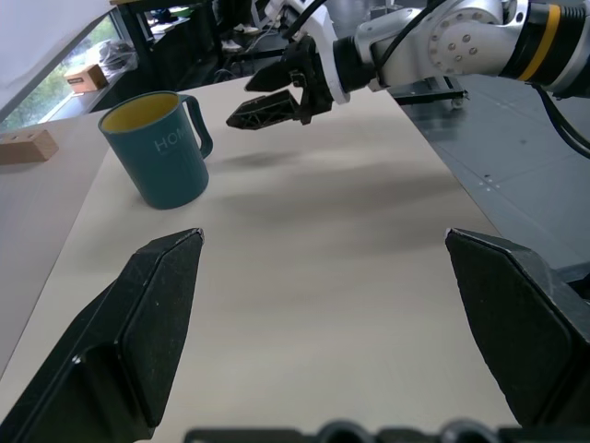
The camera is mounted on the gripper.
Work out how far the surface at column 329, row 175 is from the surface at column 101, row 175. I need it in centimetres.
28.8 cm

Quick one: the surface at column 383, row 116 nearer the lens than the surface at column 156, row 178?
Nope

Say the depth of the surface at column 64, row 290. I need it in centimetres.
31.4 cm

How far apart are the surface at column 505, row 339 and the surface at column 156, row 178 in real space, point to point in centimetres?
32.4 cm

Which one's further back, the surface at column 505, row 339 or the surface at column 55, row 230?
The surface at column 55, row 230

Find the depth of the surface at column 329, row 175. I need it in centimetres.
36.7 cm

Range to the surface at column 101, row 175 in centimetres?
45.0 cm

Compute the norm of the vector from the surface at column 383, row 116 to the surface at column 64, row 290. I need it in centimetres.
38.0 cm

